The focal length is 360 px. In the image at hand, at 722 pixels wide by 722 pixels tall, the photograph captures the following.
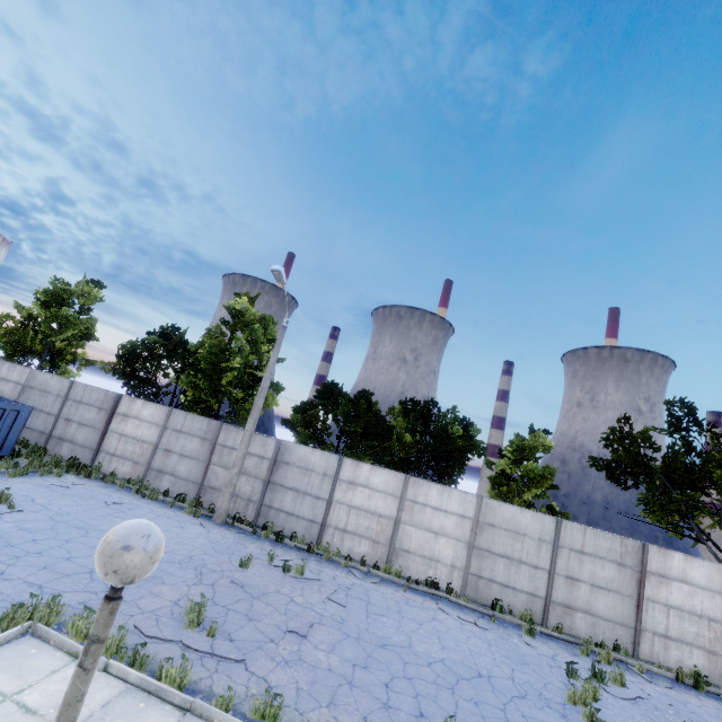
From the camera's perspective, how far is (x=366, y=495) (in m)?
15.0

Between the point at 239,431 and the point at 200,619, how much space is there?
31.4ft

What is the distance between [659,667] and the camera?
38.5ft

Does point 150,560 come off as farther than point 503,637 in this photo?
No

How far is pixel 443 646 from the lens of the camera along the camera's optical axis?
930 cm

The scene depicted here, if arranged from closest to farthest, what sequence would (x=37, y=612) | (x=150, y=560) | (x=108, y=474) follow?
(x=150, y=560) → (x=37, y=612) → (x=108, y=474)

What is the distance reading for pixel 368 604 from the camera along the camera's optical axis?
1065 centimetres

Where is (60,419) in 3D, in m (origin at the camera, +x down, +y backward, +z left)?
(2.90, -18.02, 15.00)

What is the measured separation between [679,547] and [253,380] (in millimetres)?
91496

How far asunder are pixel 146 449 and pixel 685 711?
2067 centimetres

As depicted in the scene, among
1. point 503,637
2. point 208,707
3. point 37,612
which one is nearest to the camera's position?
point 208,707

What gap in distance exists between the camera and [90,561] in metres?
8.67

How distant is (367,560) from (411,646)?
5.64 m

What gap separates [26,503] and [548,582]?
57.7 feet

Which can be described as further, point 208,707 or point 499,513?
point 499,513

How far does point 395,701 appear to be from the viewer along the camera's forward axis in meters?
6.68

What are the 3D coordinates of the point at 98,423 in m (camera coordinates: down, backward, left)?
(3.05, -17.61, 12.79)

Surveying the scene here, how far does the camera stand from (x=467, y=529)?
1409 centimetres

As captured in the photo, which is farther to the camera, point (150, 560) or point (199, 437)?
point (199, 437)

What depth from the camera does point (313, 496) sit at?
1528 centimetres

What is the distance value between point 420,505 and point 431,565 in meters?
2.17

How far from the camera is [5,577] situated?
281 inches

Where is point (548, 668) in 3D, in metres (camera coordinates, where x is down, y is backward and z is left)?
(8.29, -9.73, -5.06)
